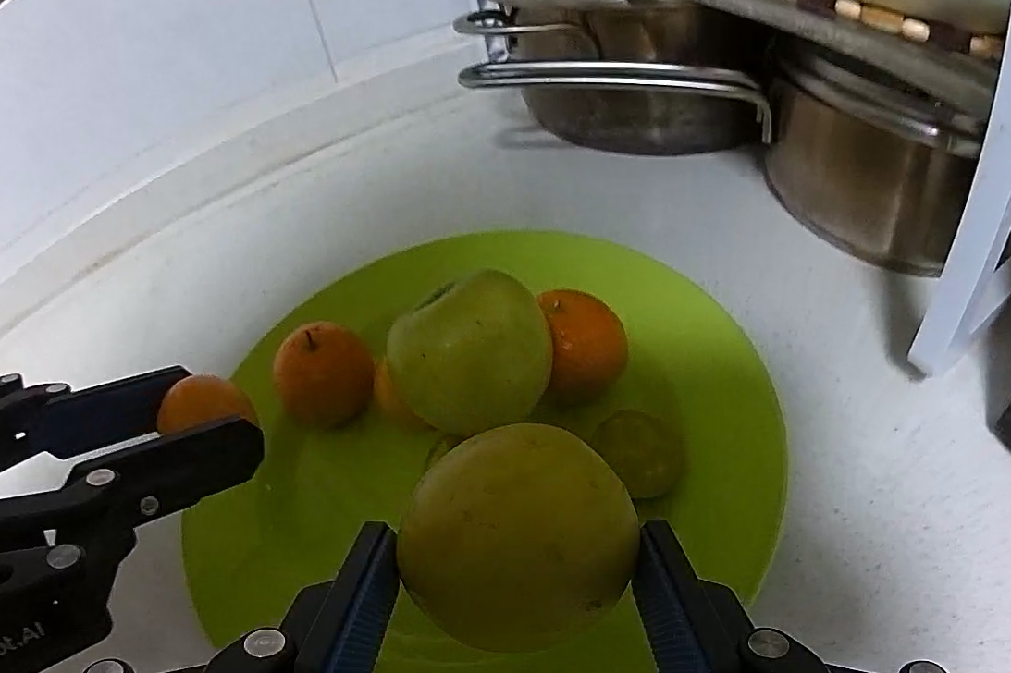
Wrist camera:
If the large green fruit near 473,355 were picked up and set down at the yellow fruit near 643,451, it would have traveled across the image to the right.
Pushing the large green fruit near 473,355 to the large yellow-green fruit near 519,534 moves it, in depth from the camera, closer
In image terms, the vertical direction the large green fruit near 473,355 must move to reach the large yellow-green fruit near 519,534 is down.
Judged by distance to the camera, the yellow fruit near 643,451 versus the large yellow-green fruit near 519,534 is farther.
